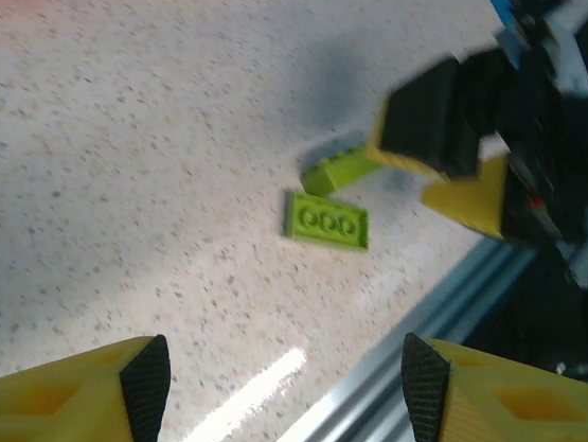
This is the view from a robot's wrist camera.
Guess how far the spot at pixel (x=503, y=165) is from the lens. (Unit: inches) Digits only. 10.6
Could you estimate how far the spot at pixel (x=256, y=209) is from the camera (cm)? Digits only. 27.9
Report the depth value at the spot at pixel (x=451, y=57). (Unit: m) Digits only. 0.204
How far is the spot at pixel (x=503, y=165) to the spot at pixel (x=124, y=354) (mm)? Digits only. 262
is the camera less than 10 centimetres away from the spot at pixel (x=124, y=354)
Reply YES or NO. YES
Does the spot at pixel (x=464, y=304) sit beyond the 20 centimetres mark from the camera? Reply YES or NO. YES
